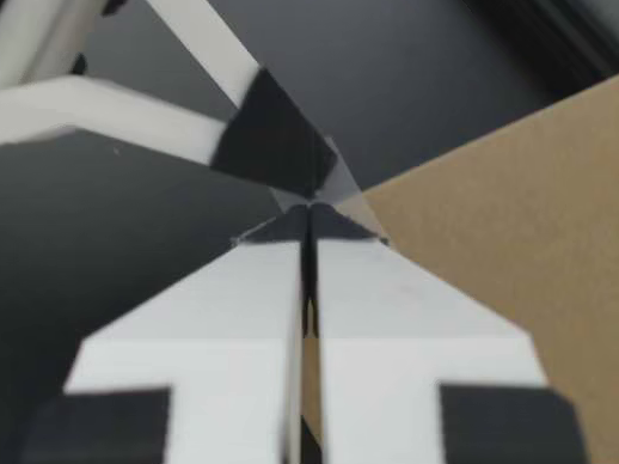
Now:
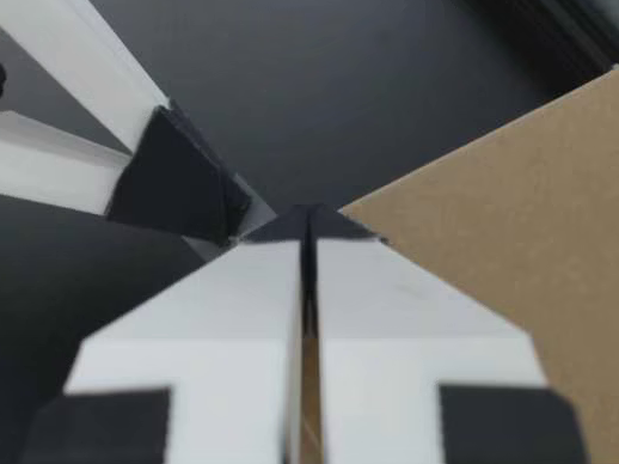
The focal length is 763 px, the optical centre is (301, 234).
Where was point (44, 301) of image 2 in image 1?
[94, 282]
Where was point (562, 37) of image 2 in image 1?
[575, 56]
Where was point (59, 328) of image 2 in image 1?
[107, 306]
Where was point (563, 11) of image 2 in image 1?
[576, 32]
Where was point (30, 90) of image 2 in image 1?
hidden
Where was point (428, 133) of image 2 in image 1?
[450, 140]
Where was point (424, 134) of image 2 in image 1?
[447, 141]
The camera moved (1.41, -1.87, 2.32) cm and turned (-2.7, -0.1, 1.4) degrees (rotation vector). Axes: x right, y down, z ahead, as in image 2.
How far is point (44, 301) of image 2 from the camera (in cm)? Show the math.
In image 1: (94, 282)
Lens distortion: small
Without the rotation = (94, 282) rotated by (2.7, 0.1, -1.4) degrees = (97, 251)
Parallax in x = 97 − 44 = 53 px
Pixels from centre = 97 − 301 = -204 px
Depth = (focal length × move right − pixels from centre × move ahead) / parallax = (763 × 1.41 − (-204) × 2.32) / 53 = (1075.83 − (-473.28)) / 53 = 1549.11 / 53 = 29.2 cm
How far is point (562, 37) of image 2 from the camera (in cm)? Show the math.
In image 1: (575, 56)
Lens distortion: small
Without the rotation = (575, 56) rotated by (2.7, 0.1, -1.4) degrees = (575, 11)
Parallax in y = 11 − 37 = -26 px
Pixels from centre = 11 − 234 = -223 px
Depth = (focal length × move down − pixels from centre × move ahead) / parallax = (763 × (-1.87) − (-223) × 2.32) / (-26) = (-1426.81 − (-517.36)) / (-26) = -909.45 / (-26) = 35.0 cm
